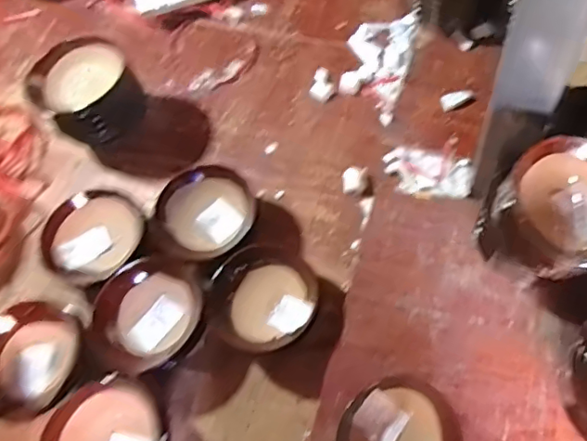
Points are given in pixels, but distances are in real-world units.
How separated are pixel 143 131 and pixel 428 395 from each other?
0.711 metres

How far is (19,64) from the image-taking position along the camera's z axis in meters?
1.212

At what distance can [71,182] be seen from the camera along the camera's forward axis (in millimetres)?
1093

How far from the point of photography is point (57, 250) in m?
0.963

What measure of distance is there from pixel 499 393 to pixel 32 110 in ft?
3.129

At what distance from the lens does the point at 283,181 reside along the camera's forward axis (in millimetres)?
997

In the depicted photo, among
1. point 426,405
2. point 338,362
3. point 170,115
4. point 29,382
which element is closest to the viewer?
point 426,405

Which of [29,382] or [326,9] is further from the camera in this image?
[326,9]

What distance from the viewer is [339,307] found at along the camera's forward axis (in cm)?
88.5

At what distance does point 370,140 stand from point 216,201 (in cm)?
29.9

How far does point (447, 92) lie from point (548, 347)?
0.490 m

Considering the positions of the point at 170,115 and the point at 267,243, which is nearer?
the point at 267,243

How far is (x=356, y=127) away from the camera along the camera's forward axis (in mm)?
1005

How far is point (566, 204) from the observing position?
61.0 centimetres

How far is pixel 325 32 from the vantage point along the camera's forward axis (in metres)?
1.102

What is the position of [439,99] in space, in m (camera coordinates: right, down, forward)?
(0.286, -0.235, 0.979)

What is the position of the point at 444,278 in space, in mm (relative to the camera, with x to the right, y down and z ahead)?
(250, 95, 852)

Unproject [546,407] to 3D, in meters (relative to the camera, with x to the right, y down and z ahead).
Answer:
(0.373, 0.272, 0.761)

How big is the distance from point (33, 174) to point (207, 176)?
36.5 cm

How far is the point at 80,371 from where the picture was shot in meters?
0.876

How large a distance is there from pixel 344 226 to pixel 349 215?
2.1 cm

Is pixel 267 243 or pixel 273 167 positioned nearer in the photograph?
pixel 267 243

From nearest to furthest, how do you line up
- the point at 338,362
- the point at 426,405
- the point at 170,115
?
the point at 426,405
the point at 338,362
the point at 170,115
